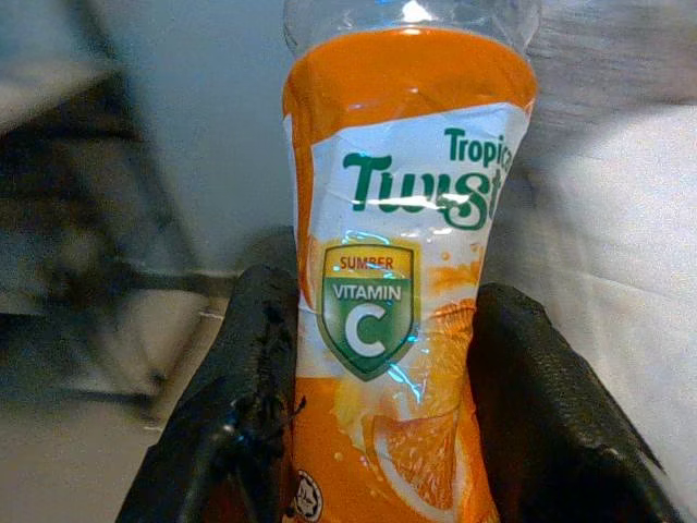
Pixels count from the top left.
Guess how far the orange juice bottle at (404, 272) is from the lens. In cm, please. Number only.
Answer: 6.8
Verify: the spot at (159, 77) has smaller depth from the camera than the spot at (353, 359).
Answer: no
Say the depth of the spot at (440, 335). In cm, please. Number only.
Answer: 6.9
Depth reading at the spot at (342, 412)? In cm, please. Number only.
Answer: 6.9
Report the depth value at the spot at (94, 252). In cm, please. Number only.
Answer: 100.5
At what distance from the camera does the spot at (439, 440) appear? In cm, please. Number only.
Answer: 6.8
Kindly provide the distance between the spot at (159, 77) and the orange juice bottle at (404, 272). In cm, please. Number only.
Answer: 96.9
